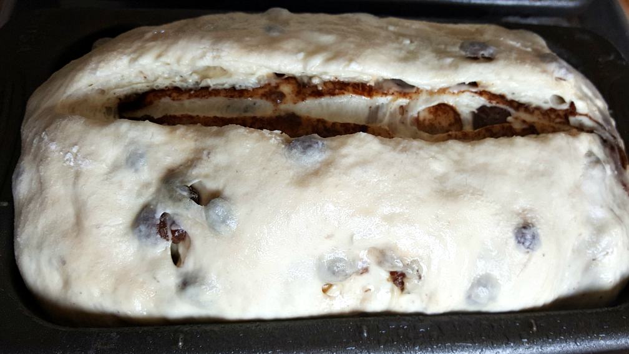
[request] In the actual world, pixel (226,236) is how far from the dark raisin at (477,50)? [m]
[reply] 0.117 m
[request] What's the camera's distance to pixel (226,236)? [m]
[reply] 0.241 m
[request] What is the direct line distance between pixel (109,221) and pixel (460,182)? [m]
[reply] 0.119 m
